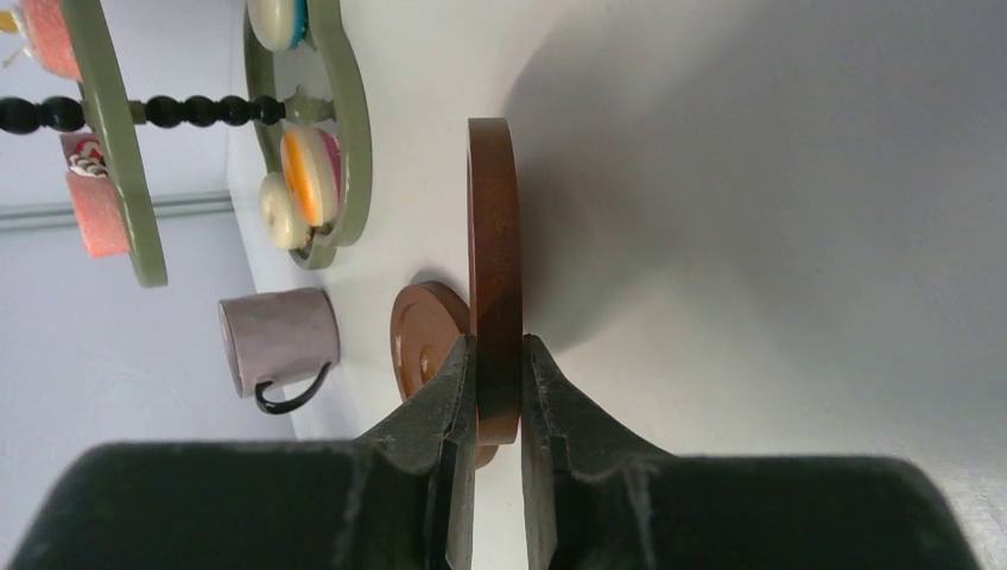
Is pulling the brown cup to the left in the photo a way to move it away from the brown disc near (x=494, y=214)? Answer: Yes
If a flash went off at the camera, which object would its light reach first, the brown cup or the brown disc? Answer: The brown disc
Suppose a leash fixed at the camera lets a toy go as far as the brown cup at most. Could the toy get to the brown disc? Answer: Yes
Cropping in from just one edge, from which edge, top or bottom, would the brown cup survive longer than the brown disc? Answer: Top
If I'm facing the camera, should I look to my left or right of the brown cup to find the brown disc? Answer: Left
